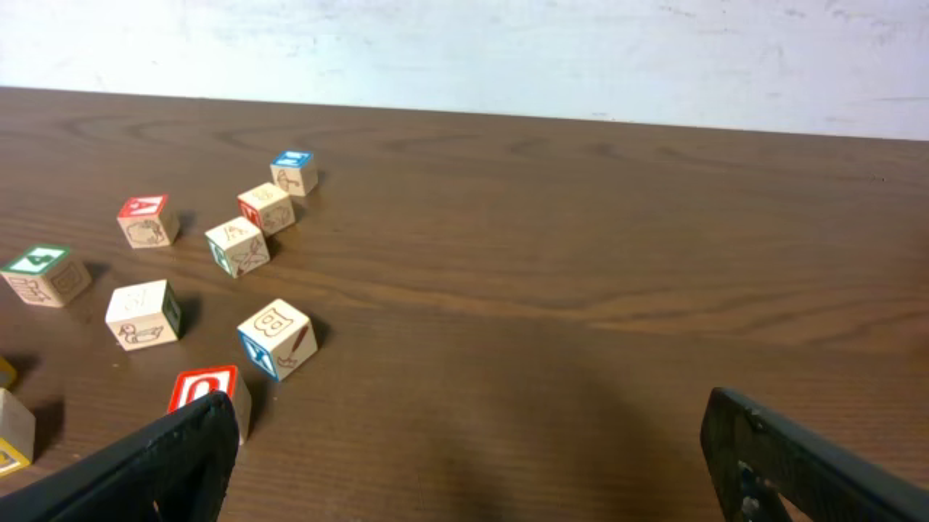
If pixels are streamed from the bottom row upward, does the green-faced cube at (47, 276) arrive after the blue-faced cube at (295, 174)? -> No.
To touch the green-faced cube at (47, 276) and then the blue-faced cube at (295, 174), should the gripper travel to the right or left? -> Right.
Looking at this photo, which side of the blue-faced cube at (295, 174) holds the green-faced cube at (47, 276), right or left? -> Left.
